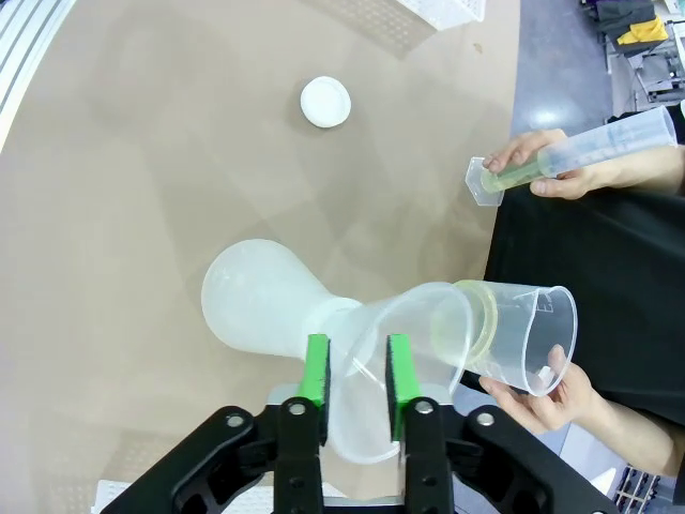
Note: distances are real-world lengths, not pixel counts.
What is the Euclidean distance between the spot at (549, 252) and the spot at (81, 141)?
~22.9 in
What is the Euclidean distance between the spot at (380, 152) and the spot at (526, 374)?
~11.0 in
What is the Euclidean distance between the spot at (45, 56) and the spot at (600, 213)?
~26.7 in
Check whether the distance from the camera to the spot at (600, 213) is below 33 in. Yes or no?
yes
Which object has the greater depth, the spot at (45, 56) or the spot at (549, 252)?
the spot at (549, 252)
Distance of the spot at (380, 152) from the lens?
~16.8 in
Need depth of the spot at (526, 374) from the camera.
~11.5 in
